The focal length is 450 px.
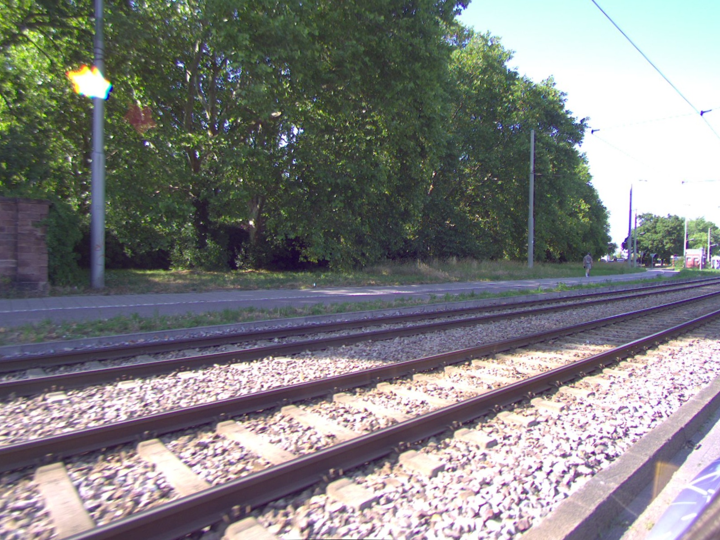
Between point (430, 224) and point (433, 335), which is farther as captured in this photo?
point (430, 224)

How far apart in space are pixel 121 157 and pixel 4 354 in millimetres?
11931

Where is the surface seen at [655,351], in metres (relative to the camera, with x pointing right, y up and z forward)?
(4.50, -1.19, 7.01)

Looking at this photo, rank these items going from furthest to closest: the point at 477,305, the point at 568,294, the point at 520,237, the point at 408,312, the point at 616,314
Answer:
the point at 520,237 → the point at 568,294 → the point at 477,305 → the point at 616,314 → the point at 408,312

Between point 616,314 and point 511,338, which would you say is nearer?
point 511,338

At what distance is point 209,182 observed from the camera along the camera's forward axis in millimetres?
19399

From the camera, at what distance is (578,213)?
73070mm

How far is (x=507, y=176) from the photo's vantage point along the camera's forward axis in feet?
132

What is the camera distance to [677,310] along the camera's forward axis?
44.7 feet

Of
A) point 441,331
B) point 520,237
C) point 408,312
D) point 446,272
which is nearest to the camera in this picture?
point 441,331

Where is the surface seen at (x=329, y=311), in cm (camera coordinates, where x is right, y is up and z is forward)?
(-72, -92, 1024)

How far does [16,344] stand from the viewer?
6.17 metres

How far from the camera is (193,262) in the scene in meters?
19.6

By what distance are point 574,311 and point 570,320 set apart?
4.48 feet

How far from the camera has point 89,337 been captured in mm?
6776

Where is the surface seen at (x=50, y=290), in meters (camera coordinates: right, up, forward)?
(-7.85, -0.51, 11.03)

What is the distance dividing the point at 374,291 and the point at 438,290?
109 inches

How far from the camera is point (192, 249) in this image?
64.9 feet

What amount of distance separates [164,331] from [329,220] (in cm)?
1487

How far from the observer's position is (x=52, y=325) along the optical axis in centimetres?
712

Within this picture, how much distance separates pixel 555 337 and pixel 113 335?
7.74 meters

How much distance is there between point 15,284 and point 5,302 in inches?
32.2

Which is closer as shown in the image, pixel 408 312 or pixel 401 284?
pixel 408 312
